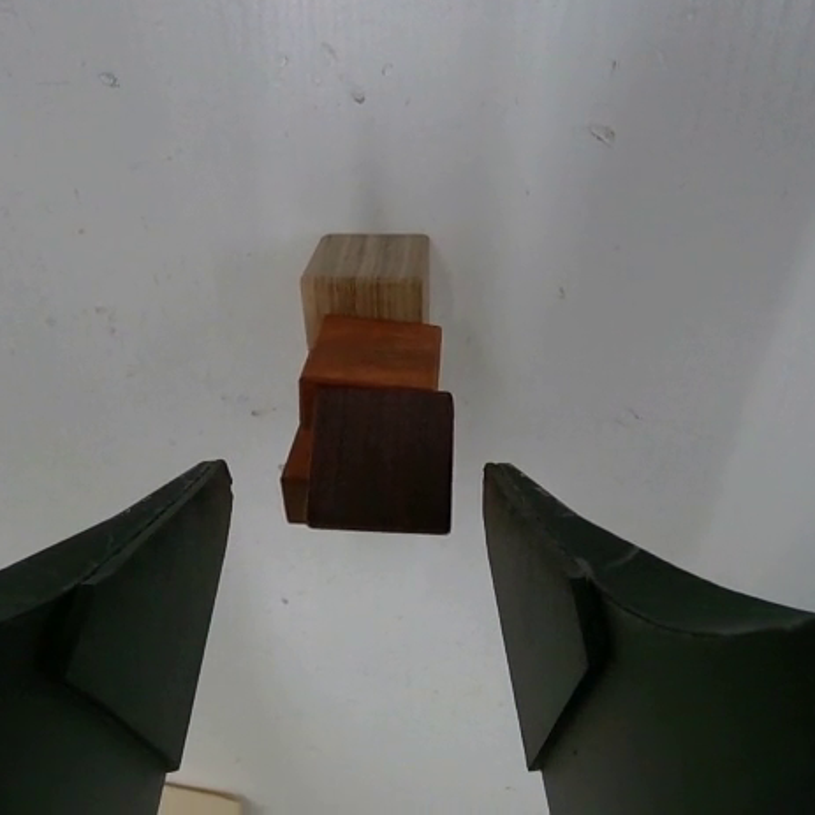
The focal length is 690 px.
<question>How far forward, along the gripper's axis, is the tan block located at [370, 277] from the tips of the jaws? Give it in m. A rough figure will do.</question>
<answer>The tan block located at [370, 277]: 0.05 metres.</answer>
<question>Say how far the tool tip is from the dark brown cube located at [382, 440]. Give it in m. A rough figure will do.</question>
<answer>approx 0.01 metres</answer>
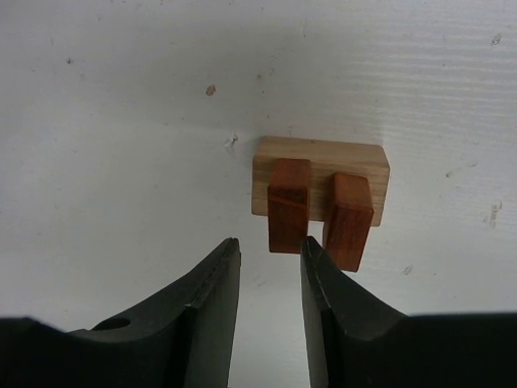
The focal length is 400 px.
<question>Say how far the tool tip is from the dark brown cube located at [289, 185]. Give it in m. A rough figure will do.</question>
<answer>approx 0.02 metres</answer>
